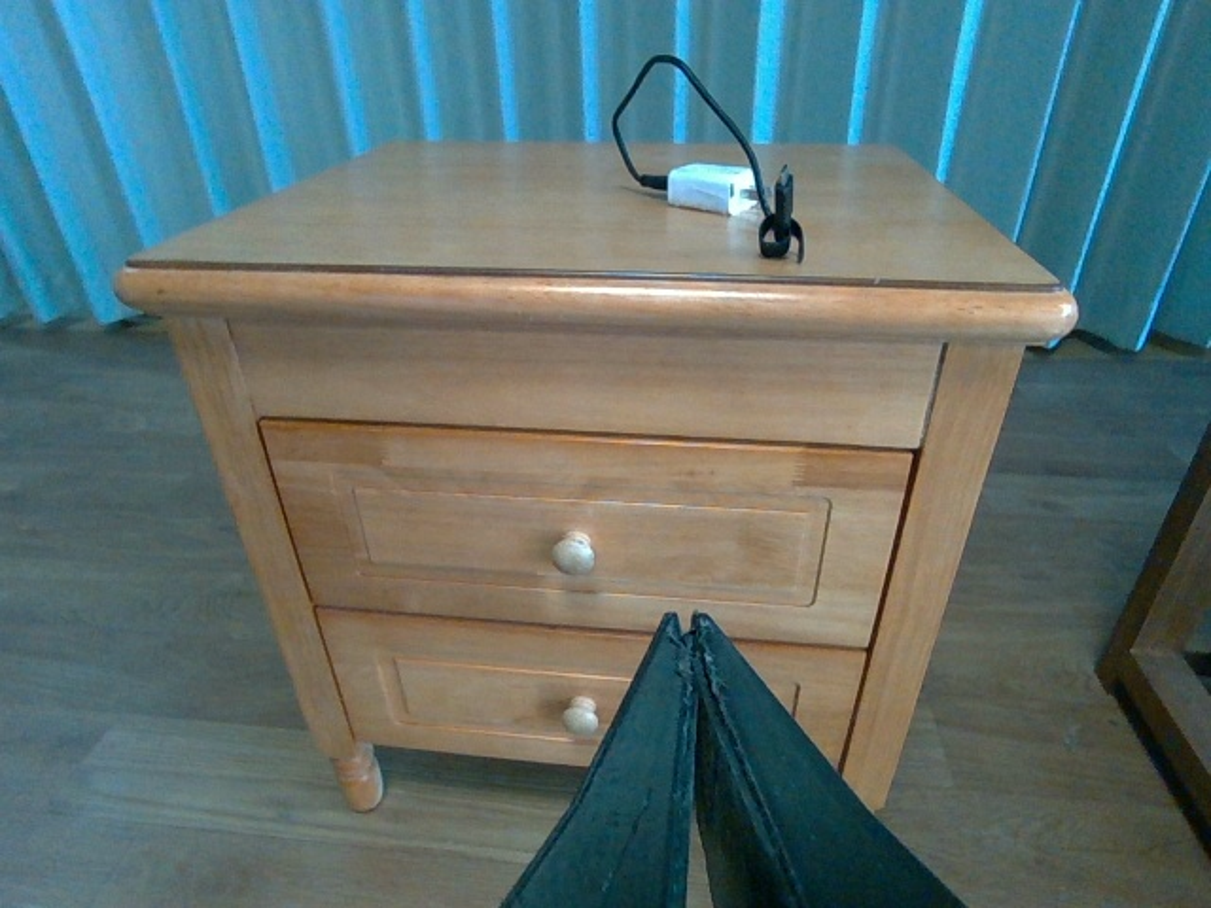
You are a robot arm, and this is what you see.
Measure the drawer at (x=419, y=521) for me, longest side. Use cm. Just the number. 36.7
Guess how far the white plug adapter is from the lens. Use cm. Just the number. 45.7
